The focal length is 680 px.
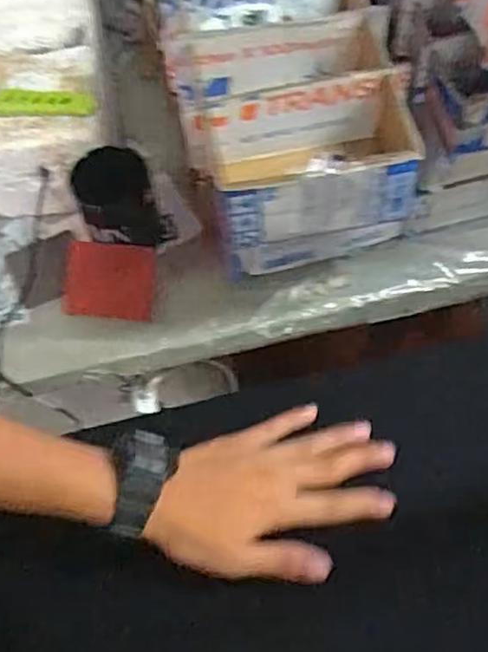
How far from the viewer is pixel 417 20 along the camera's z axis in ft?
2.003

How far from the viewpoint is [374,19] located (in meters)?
0.580

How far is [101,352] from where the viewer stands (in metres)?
0.701

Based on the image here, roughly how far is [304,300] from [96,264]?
0.223m

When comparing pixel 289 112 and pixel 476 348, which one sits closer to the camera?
pixel 289 112

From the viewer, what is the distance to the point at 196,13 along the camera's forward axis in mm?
621

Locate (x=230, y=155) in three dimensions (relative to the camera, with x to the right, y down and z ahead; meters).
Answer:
(-0.011, -0.145, 0.586)

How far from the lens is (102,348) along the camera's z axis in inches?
27.70

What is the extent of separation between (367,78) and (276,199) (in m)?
0.130

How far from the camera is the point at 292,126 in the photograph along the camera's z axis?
1.885ft

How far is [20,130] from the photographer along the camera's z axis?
0.712 metres

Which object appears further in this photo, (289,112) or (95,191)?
(95,191)

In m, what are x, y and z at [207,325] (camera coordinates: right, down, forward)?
(-0.037, 0.000, 0.706)

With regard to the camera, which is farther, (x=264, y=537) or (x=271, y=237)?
(x=271, y=237)

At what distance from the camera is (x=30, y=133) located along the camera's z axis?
70.9cm

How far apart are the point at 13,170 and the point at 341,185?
0.387 metres

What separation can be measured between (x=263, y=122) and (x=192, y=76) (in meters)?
0.098

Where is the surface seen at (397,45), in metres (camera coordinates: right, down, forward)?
(0.145, -0.263, 0.640)

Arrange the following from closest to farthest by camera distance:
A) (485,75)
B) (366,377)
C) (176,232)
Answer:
(485,75), (366,377), (176,232)

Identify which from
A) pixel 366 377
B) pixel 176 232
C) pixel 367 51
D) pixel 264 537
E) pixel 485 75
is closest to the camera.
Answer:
pixel 264 537

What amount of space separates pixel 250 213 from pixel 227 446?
176mm

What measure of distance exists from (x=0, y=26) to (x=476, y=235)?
59.1cm

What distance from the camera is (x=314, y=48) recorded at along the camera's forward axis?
0.599 m
